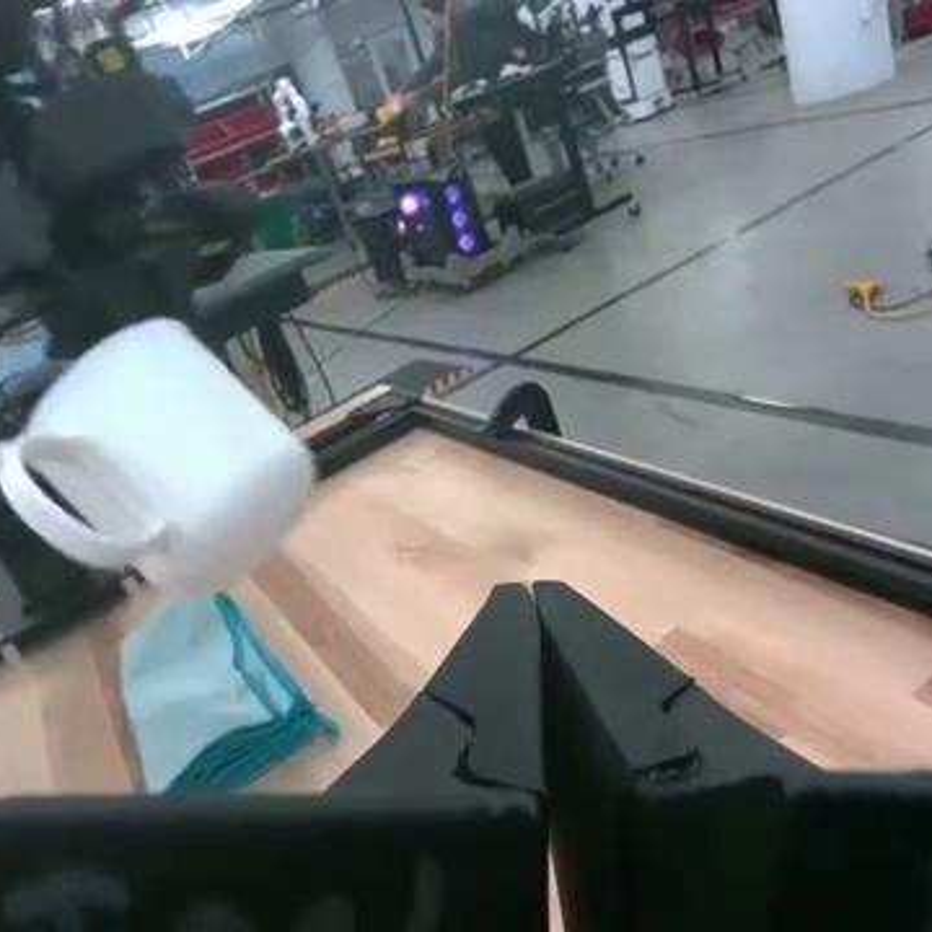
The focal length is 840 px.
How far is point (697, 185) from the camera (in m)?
5.045
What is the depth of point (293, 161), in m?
5.034
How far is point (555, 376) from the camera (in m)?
3.369
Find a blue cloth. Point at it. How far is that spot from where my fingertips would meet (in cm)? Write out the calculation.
Where the fingertips would meet: pixel (519, 612), depth: about 10.9 cm
Blue cloth: pixel (223, 715), depth: about 49.3 cm
Ahead = object depth - fingertip depth = 49.3 - 10.9 = 38.4 cm
Right of the fingertips: about -13.7 cm
Down from the fingertips: about 12.7 cm
Total distance = sqrt(ahead^2 + right^2 + down^2) = sqrt(38.4^2 + (-13.7)^2 + 12.7^2) = 42.7 cm
